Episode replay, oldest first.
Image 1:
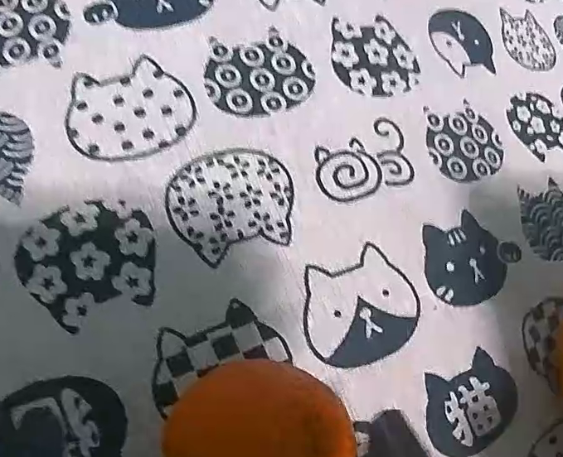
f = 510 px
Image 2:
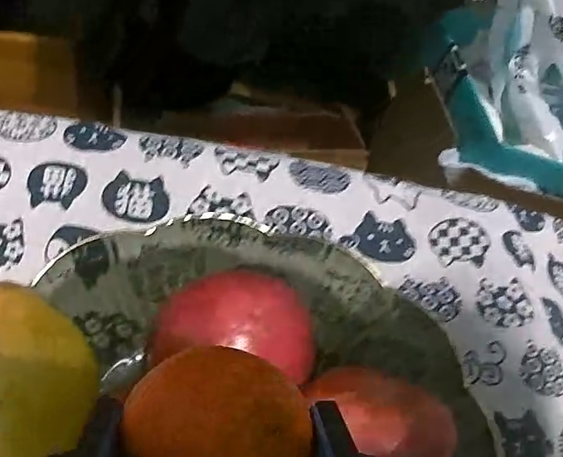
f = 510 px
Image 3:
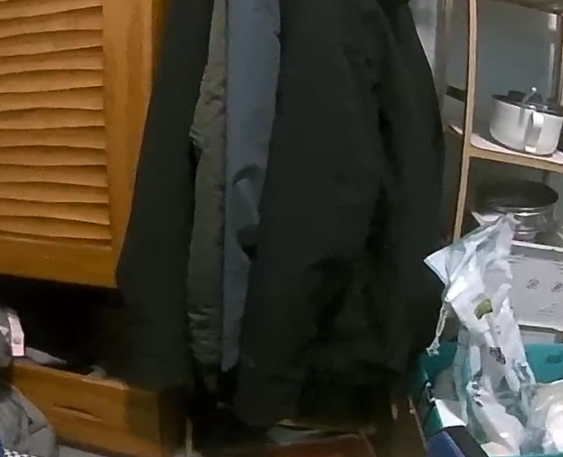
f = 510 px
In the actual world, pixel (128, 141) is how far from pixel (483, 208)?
27.3 inches
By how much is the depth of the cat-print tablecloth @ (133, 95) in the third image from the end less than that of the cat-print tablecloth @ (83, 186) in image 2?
4.9 inches
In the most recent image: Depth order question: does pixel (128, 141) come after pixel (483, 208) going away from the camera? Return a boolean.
False
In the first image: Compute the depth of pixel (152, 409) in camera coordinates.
5.0 inches
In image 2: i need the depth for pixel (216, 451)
3.6 inches
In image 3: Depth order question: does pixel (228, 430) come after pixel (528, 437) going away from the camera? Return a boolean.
True
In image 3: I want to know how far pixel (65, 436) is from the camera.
36.9 inches
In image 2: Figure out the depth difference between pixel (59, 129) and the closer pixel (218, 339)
4.2 inches
